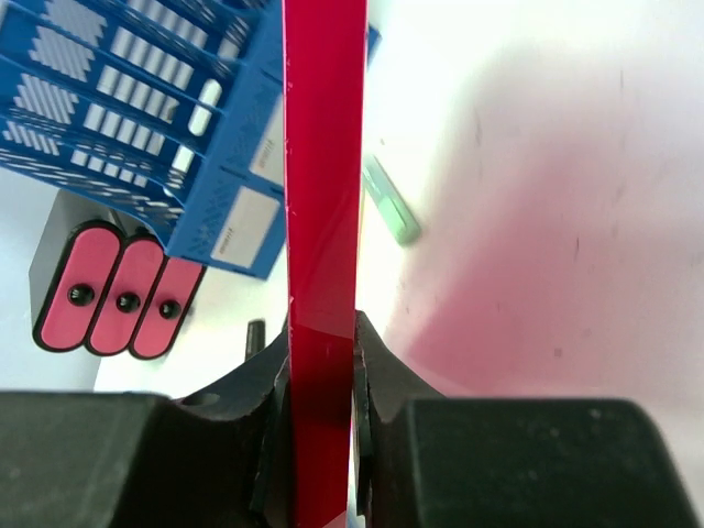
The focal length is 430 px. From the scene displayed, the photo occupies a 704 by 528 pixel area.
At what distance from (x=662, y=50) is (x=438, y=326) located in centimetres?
23.8

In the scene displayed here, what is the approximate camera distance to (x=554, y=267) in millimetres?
290

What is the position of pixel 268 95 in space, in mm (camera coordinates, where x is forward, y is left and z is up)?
(439, 86, 179)

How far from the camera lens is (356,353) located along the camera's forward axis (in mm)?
101

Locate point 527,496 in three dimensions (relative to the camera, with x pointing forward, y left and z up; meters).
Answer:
(0.029, -0.012, -0.016)

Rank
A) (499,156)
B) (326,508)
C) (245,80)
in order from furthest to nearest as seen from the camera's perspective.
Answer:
(245,80) > (499,156) > (326,508)

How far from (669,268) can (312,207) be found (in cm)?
25.0

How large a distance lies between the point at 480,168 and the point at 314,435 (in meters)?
0.304

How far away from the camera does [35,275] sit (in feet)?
2.061

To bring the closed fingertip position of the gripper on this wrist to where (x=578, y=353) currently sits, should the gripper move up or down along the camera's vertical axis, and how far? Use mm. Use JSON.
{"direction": "down", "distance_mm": 35}

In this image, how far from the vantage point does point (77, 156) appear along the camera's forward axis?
0.581 meters

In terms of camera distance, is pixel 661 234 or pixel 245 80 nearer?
pixel 661 234

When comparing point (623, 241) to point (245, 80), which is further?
point (245, 80)

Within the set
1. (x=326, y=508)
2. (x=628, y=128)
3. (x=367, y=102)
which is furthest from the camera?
(x=367, y=102)

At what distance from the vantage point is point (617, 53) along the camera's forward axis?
0.961 feet

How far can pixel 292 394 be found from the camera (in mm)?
90

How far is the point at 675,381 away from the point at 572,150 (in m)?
0.161

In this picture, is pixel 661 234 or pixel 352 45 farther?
pixel 661 234

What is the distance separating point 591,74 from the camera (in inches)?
11.92

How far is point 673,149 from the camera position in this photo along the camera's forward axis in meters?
0.256

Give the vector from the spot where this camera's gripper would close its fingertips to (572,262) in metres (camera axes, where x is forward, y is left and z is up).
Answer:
(0.132, -0.151, 0.022)

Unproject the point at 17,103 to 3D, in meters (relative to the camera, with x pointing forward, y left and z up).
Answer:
(0.524, 0.413, 0.205)

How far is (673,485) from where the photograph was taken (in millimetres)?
30

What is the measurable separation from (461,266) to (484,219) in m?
0.041

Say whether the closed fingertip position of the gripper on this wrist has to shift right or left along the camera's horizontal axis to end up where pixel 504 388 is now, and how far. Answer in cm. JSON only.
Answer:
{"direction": "right", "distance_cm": 11.0}

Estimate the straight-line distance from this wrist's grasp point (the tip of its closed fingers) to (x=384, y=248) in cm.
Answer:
26.2

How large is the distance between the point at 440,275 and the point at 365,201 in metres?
0.127
